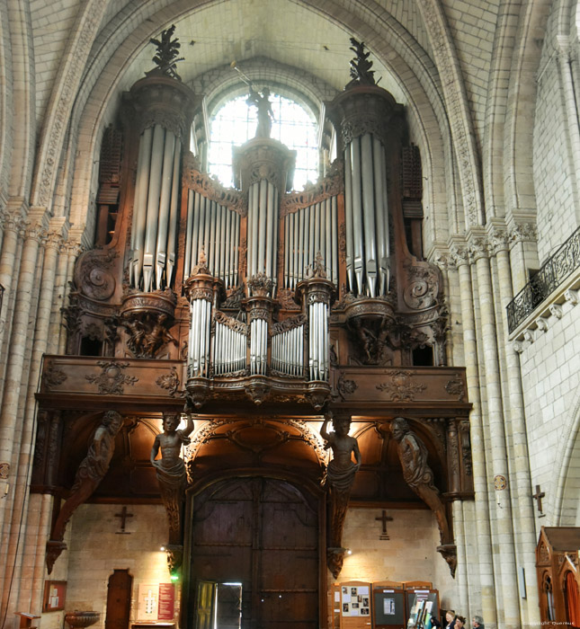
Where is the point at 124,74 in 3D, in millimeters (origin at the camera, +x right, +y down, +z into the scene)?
(-3995, -5808, 18609)

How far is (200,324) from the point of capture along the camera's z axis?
47.9 ft

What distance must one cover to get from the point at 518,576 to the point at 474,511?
144 centimetres

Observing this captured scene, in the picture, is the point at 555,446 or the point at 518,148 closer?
the point at 555,446

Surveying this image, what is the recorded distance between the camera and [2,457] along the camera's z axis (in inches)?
539

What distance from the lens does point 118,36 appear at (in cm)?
1830

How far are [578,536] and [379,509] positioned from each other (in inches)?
253

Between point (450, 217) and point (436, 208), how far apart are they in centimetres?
51

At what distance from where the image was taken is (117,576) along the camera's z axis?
16.6m

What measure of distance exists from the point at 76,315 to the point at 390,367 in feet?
21.5

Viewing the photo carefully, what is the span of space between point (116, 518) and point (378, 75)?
1344 cm

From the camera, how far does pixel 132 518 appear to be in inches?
670

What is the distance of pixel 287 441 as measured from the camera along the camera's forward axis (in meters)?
16.8

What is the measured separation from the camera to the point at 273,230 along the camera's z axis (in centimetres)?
1758

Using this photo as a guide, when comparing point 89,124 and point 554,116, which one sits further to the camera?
point 89,124

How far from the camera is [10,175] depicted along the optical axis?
51.3ft

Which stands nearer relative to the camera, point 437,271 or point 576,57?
point 576,57

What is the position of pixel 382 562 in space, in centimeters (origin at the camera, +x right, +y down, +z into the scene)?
(205, 550, 1706)

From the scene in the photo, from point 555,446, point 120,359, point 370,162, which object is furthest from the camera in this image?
point 370,162

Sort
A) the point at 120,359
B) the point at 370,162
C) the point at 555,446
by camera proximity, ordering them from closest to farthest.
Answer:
the point at 555,446, the point at 120,359, the point at 370,162

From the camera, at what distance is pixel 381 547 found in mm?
17203

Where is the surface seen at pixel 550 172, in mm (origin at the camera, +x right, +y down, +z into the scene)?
(5054, -2745, 14938)

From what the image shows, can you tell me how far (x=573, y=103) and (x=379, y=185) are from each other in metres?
5.14
